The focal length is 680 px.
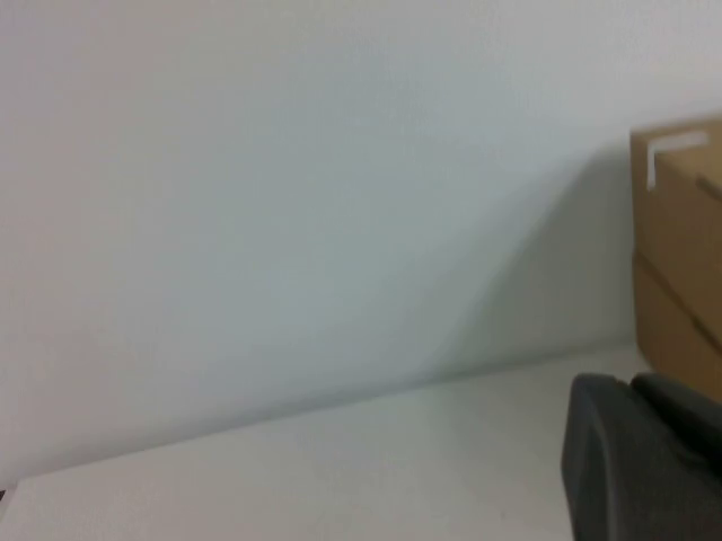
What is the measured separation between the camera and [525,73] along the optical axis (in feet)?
1.637

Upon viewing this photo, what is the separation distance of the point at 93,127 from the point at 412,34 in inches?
9.15

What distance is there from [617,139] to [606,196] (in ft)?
0.150

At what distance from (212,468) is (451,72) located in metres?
0.360

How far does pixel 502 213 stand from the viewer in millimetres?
544

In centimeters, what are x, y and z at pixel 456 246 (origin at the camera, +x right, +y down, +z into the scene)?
(7.5, -2.5, 55.2)

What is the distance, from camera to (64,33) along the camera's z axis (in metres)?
0.458

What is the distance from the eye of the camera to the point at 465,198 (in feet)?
1.757

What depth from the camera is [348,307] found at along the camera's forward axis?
56.6 centimetres

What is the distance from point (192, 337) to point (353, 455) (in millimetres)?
163

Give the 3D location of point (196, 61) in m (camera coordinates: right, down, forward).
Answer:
(-0.114, -0.148, 0.473)

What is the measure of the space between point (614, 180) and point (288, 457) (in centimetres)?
33.8

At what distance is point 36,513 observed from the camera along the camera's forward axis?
0.554m

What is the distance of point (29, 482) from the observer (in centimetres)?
60.0

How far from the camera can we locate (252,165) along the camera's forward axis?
0.507 meters

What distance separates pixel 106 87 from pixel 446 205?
0.851 feet

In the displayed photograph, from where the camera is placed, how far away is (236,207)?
52.0 centimetres

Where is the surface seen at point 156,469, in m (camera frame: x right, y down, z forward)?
(-0.172, 0.160, 0.573)
